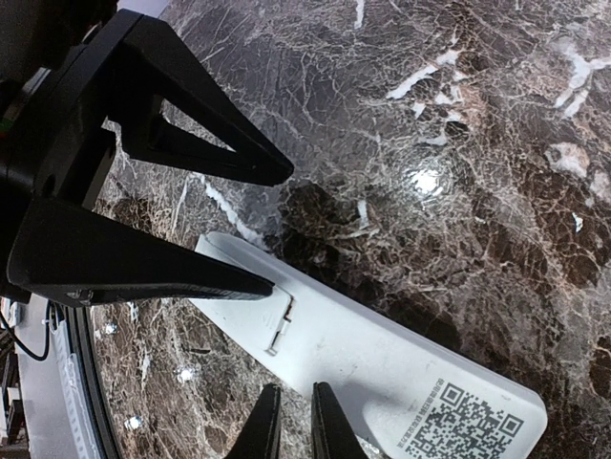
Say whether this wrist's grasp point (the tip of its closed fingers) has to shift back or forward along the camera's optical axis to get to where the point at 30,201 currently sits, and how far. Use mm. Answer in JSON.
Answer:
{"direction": "back", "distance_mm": 34}

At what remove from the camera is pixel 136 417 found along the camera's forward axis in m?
0.191

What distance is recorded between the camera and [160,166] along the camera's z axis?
23.3 centimetres

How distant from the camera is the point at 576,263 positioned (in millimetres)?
77

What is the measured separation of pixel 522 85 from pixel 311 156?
9.8cm

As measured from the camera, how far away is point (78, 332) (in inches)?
10.96

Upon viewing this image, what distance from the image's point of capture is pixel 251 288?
0.101 meters

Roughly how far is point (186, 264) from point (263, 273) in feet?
0.139

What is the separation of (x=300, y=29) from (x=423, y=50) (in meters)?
0.087

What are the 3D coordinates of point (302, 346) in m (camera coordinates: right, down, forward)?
(0.002, 0.039, 0.105)

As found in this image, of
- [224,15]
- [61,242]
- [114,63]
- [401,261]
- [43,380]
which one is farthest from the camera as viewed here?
[43,380]

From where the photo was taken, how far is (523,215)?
0.091m

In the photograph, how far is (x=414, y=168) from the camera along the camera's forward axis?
11.8 cm

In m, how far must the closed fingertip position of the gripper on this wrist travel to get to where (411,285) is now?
0.054

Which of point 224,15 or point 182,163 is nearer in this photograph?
point 182,163

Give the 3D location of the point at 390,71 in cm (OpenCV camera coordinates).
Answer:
(4.3, -7.2, 13.3)

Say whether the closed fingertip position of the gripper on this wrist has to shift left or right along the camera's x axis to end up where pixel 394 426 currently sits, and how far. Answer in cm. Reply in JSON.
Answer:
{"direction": "right", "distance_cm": 2.8}

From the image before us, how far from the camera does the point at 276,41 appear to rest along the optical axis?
18.8 centimetres

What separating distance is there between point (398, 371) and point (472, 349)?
2.9cm

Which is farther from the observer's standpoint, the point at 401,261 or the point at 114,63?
the point at 401,261

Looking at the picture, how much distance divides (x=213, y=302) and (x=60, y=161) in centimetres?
8.4

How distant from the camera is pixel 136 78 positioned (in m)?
0.091

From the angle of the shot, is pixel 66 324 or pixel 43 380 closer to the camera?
pixel 66 324

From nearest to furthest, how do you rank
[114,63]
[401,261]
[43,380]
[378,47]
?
[114,63] < [401,261] < [378,47] < [43,380]

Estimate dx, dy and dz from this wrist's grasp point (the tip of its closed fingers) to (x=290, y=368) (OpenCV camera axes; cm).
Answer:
(-0.2, -0.5, 1.2)

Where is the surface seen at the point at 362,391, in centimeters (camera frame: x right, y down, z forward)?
(2.0, 4.9, 8.9)
